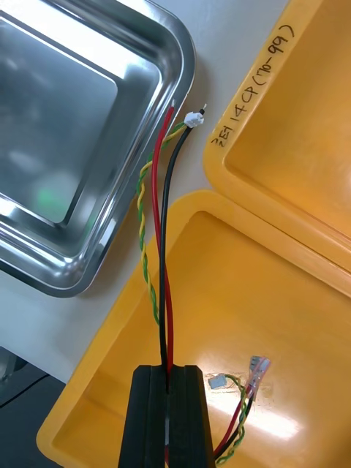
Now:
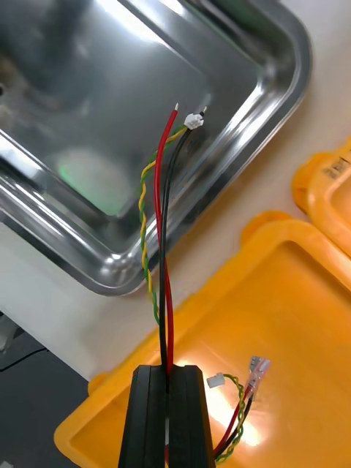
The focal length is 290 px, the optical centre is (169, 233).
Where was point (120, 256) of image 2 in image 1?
[72, 259]
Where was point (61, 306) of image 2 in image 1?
[31, 316]
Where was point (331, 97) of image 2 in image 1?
[228, 76]
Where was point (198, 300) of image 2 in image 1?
[133, 282]
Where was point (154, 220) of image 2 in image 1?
[96, 219]
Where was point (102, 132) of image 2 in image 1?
[33, 147]
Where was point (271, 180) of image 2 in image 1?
[193, 162]
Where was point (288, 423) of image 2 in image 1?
[266, 394]
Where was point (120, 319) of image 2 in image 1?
[87, 319]
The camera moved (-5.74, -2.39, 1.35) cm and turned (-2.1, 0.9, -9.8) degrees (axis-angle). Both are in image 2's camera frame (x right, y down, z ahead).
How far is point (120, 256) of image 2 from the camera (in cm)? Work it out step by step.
Match in image 1: (72, 259)
Lens distortion: small
With the camera's turn undone = (72, 259) rotated by (2.1, -0.9, 9.8) degrees = (65, 231)
Shift in x = 65 - 120 = -55 px
Pixels from centre = 65 - 169 = -104 px
Depth = (focal length * move right - pixels from centre * move ahead) / shift = (290 * (-5.74) - (-104) * 1.35) / (-55) = (-1664.6 - (-140.4)) / (-55) = -1524.2 / (-55) = 27.7 cm
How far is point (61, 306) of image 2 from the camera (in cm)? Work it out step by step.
Match in image 1: (31, 316)
Lens distortion: small
With the camera's turn undone = (31, 316) rotated by (2.1, -0.9, 9.8) degrees = (15, 280)
Shift in x = 15 - 61 = -46 px
Pixels from centre = 15 - 169 = -154 px
Depth = (focal length * move right - pixels from centre * move ahead) / shift = (290 * (-5.74) - (-154) * 1.35) / (-46) = (-1664.6 - (-207.9)) / (-46) = -1456.7 / (-46) = 31.7 cm
